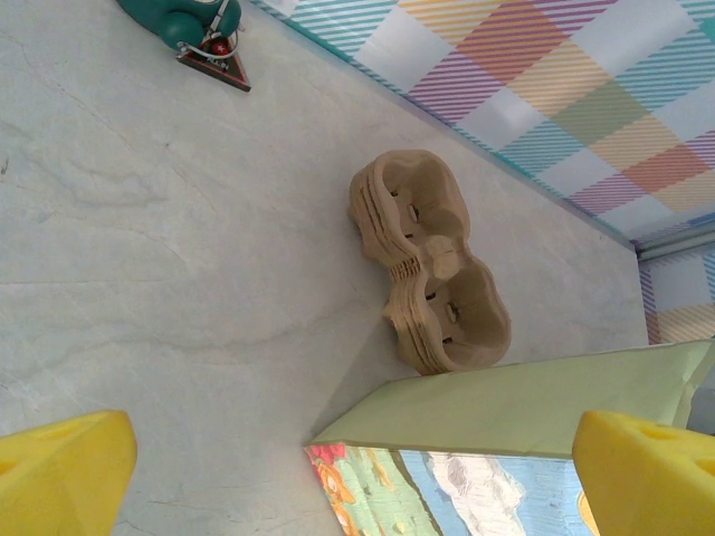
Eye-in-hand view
I need to know which is nearer the camera, the spot at pixel <76, 113> or the spot at pixel <366, 268>. spot at pixel <76, 113>
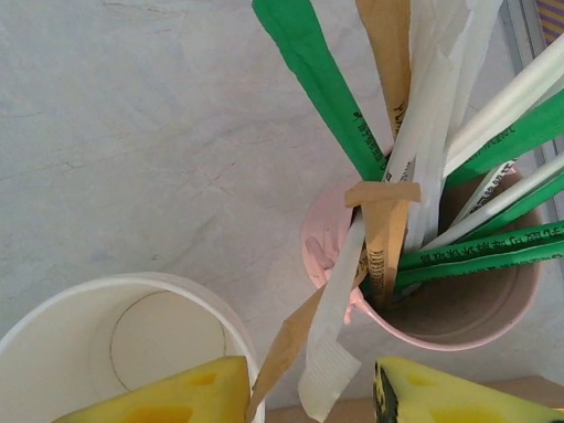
I need to know which is nearer the camera, the spot at pixel <383, 389> or the spot at pixel <243, 53>. spot at pixel <383, 389>
